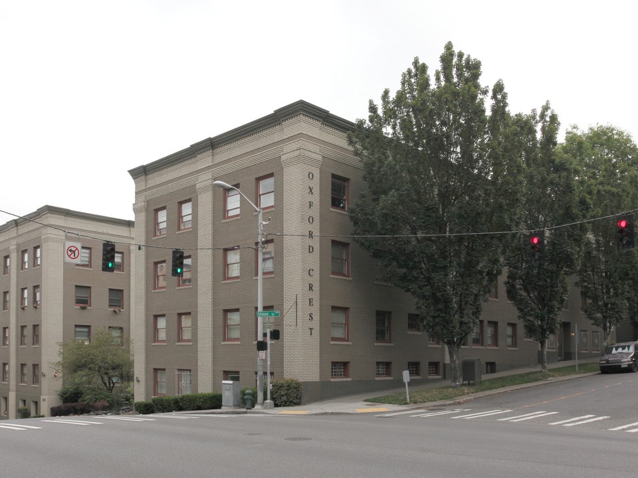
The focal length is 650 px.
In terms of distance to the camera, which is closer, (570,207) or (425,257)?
(425,257)

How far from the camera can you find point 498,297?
4180 centimetres

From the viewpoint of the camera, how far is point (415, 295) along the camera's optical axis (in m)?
28.3

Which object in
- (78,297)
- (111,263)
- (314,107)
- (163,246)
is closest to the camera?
(111,263)

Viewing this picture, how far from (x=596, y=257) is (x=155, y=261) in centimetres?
2750

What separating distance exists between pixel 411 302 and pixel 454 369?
19.6 ft

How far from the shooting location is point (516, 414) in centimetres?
2161

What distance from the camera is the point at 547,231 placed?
37.1 metres

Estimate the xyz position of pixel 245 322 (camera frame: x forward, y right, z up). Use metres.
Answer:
(31.55, -3.57, -4.05)

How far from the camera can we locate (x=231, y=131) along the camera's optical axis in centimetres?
3286

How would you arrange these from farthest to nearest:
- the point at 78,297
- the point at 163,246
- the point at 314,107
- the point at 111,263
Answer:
the point at 78,297 > the point at 163,246 > the point at 314,107 > the point at 111,263

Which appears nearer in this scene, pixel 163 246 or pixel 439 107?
pixel 439 107

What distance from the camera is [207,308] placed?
1320 inches

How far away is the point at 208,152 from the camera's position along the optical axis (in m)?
34.7

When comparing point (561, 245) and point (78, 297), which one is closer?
point (561, 245)

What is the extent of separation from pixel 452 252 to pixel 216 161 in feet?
44.3

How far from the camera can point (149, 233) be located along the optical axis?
38.3 m

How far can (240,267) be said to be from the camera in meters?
32.1

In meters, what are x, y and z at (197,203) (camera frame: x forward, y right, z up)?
(35.03, -6.54, 1.92)

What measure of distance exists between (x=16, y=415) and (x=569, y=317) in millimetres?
44912

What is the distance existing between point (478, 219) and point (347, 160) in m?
7.26

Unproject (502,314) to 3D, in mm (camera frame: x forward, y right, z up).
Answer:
(41952, 11887, -4879)

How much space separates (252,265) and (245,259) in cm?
70
